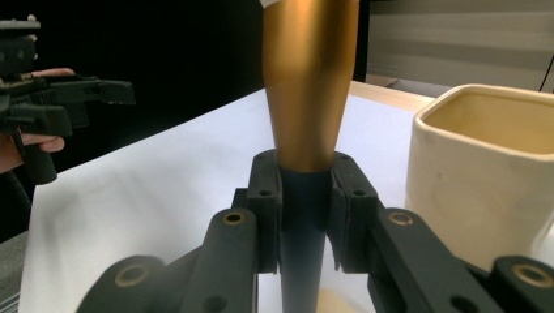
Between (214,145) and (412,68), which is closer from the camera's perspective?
(214,145)

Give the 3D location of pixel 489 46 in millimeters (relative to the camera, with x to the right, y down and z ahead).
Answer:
(883, -454, 1167)

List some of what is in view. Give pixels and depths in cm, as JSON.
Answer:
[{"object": "cup", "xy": [484, 175], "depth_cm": 15.9}]

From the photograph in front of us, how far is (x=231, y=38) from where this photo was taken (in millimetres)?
1202

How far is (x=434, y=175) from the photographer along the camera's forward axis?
0.18m

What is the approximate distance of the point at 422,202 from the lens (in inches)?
8.04

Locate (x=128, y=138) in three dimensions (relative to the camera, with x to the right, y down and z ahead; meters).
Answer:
(-0.588, -0.066, 1.125)

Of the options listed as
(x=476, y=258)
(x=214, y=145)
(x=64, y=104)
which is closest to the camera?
(x=476, y=258)

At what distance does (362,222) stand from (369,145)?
0.31 meters

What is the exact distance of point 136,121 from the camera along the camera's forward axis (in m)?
1.12

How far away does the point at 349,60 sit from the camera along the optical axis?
0.219 feet

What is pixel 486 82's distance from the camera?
48.70 inches

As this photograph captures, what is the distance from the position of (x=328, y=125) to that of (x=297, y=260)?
0.04 metres

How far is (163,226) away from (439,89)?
59.29 inches

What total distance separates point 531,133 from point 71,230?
445mm

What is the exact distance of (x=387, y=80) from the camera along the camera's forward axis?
5.277 ft

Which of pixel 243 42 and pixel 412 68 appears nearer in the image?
pixel 243 42

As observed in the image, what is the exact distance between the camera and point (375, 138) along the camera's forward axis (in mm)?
371
